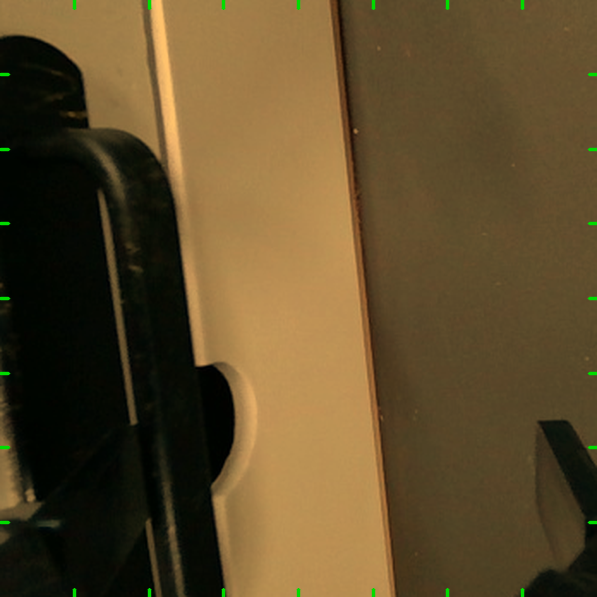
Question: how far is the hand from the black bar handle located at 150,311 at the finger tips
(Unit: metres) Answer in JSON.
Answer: {"answer_m": 0.065}

